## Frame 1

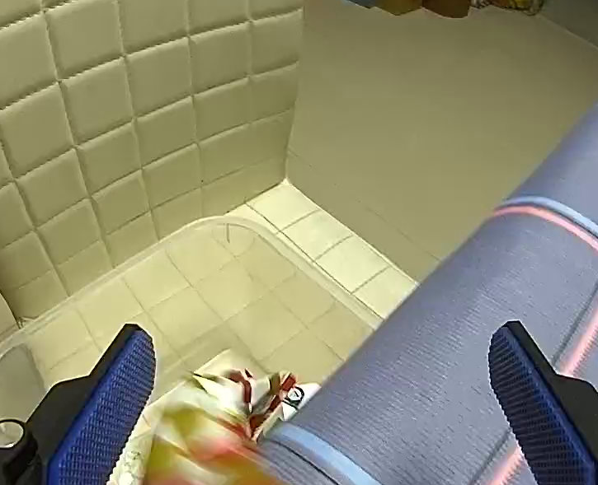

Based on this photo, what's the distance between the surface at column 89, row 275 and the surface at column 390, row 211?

90.7 cm.

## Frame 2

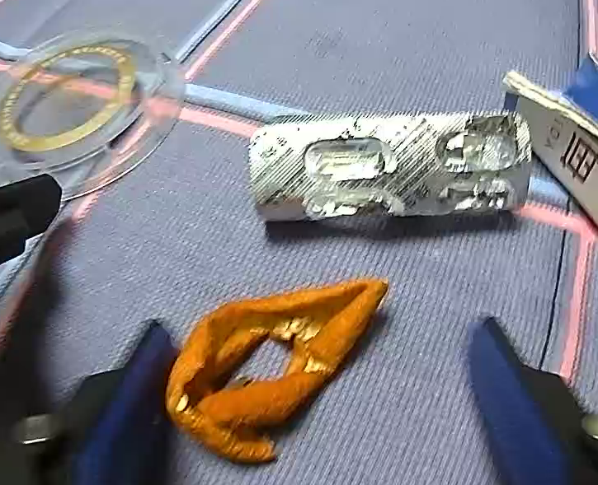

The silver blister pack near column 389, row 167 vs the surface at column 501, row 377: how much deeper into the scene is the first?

3.0 cm.

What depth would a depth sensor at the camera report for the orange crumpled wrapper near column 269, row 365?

12.4 cm.

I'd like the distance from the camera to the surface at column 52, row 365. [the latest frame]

12.6 cm.

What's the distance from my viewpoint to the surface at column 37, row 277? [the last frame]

14.1 cm.

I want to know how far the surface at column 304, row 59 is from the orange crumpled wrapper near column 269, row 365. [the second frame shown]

11.6 cm.

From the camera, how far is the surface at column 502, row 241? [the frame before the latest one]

23.1 cm.

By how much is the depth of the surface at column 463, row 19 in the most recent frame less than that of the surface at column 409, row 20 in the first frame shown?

183.6 cm.

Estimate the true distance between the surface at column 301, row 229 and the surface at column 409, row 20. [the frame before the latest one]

175.8 cm.

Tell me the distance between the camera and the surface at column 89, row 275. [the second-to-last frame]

53.2 cm.

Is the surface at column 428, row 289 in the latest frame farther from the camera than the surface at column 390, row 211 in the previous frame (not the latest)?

No.

